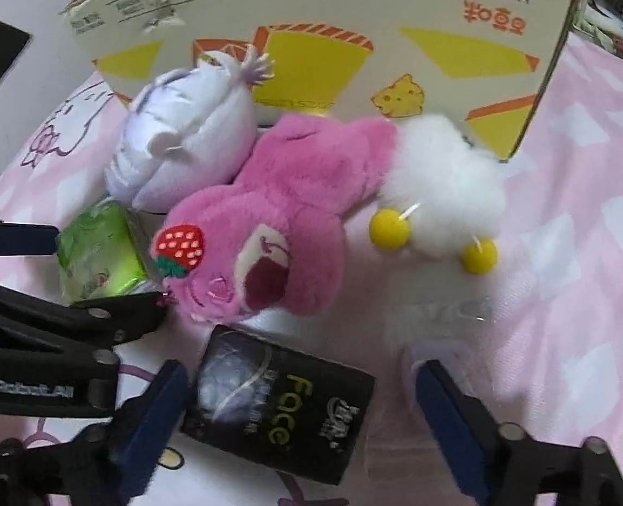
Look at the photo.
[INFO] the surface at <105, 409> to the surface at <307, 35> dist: 15cm
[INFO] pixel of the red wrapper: Not visible
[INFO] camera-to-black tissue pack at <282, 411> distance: 10cm
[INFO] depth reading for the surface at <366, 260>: 14cm
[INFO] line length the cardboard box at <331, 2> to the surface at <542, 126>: 15cm
